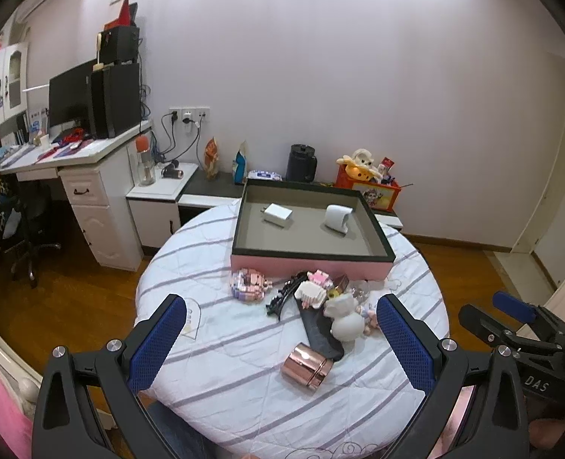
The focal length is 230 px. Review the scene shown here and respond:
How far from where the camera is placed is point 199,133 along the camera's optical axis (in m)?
1.149

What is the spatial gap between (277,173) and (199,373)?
1.251 metres

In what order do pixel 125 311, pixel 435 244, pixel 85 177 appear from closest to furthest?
1. pixel 85 177
2. pixel 125 311
3. pixel 435 244

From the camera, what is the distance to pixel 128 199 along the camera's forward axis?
0.999m

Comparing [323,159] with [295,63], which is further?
[323,159]

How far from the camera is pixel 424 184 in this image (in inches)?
55.26

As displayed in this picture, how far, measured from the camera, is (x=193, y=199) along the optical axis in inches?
42.59

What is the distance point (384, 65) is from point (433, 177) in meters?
0.852

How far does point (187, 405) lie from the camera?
0.661 ft

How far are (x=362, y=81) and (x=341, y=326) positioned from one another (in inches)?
49.06

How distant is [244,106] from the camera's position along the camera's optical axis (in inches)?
44.04

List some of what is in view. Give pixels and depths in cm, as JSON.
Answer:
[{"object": "pink brick-built toy", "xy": [250, 285], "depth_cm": 34.5}, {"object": "pink-sided tray", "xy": [307, 261], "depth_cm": 36.5}, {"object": "round table", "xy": [247, 361], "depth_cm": 26.3}, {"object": "black hair clip", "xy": [282, 299], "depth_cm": 33.9}, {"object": "white charger", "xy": [277, 215], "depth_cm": 47.9}, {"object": "rose-gold cylinder", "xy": [307, 366], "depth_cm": 23.7}]

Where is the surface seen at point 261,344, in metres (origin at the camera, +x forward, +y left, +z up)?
(0.287, 0.029, -0.157)

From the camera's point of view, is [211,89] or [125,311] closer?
[125,311]

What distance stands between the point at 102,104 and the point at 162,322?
3.945 ft

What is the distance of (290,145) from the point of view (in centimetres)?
126.3

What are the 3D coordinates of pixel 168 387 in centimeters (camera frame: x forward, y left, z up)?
(21.5, 14.5, -20.1)

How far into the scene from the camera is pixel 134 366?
5.7 centimetres
